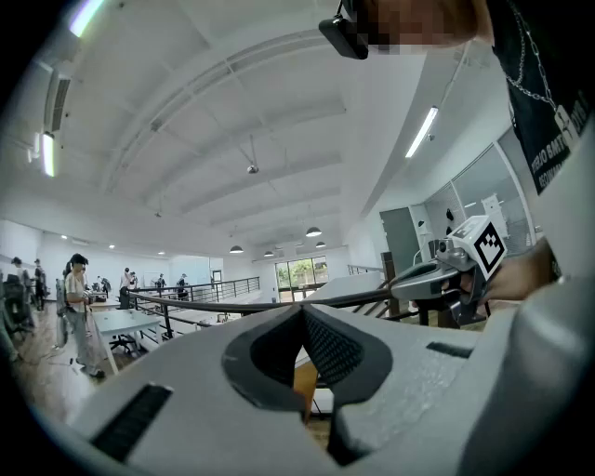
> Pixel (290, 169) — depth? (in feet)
11.4
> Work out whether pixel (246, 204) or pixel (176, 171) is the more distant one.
pixel (246, 204)
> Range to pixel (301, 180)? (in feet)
13.2
